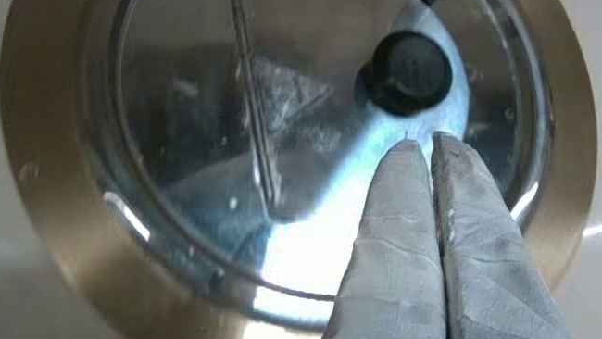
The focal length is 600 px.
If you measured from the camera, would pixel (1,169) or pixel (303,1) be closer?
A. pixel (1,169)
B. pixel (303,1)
A. pixel (1,169)
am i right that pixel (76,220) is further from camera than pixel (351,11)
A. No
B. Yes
A. No
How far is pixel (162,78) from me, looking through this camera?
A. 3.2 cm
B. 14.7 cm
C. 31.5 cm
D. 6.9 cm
C. 31.5 cm
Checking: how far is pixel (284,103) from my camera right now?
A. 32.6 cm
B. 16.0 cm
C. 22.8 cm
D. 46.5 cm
A. 32.6 cm
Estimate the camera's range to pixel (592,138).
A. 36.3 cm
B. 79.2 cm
A. 36.3 cm
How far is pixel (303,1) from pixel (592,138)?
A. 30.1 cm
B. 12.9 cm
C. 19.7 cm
C. 19.7 cm
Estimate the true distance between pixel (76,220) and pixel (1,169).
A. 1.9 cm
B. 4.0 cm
B. 4.0 cm
